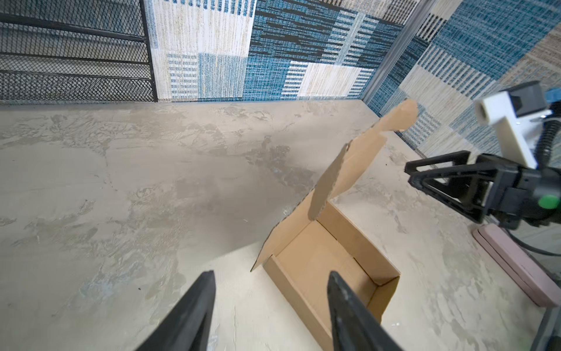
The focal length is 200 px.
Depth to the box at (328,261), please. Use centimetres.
34.1
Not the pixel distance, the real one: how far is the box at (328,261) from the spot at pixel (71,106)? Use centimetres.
57.2
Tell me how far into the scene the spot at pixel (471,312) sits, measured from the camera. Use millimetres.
359
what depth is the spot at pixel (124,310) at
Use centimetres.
23.4
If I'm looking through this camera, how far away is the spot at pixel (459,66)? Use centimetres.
57.9
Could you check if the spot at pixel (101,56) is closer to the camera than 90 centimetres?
yes
